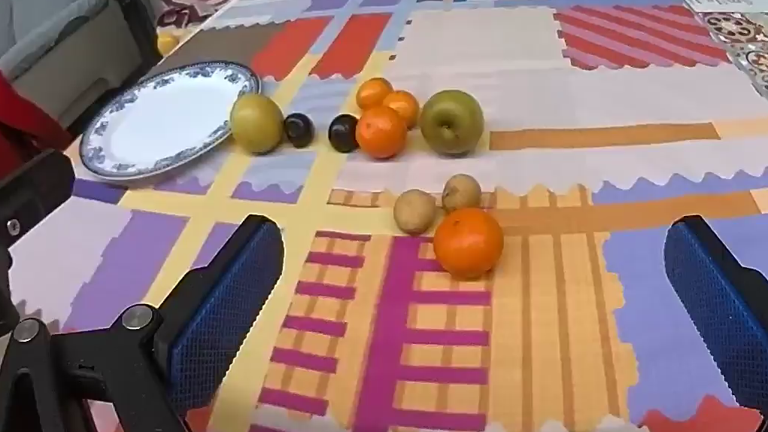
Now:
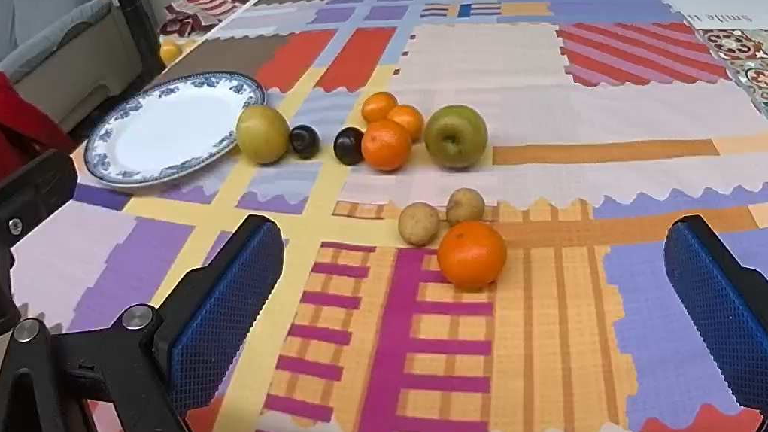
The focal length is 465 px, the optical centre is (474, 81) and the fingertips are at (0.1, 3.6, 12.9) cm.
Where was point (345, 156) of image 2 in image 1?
[340, 143]
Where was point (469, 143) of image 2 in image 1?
[466, 128]
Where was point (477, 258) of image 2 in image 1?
[474, 245]
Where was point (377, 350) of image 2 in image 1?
[373, 341]
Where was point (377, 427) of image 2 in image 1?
[374, 419]
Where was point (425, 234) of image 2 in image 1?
[421, 221]
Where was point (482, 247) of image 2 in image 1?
[479, 234]
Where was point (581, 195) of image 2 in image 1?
[579, 180]
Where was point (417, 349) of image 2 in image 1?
[414, 340]
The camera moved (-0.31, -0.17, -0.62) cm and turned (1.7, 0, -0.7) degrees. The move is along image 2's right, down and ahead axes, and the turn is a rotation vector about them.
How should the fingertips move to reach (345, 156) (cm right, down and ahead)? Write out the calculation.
Match in image 1: (340, 143)
Lens distortion: small
Without the rotation = (340, 143) rotated by (-1.7, 0, 0.7) degrees = (339, 155)
Disparity in x = 339 - 345 = -6 px, too small to triangulate
Estimated depth ≈ 36.1 cm
Right of the camera ≈ -10.4 cm
Down from the camera ≈ 6.0 cm
From the fingertips = (right, down, depth) - fingertips = (-10.4, 6.0, 36.1) - (0.1, 3.6, 12.9) = (-10.5, 2.4, 23.2) cm
Is that point where the fingertips would close? no
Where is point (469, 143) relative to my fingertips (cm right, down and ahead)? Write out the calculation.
Match in image 1: (466, 128)
Lens distortion: small
Without the rotation = (466, 128) rotated by (-1.7, 0, 0.7) degrees = (465, 142)
Disparity in x = 465 - 469 = -4 px, too small to triangulate
Estimated depth ≈ 34.1 cm
Right of the camera = (x - centre x) * depth / focal length = (469 - 474) * 34.1 / 465 = -0.4 cm
Down from the camera = (y - centre y) * depth / focal length = (143 - 81) * 34.1 / 465 = 4.5 cm
From the fingertips = (right, down, depth) - fingertips = (-0.4, 4.5, 34.1) - (0.1, 3.6, 12.9) = (-0.5, 0.9, 21.2) cm
Is that point where the fingertips would close? no
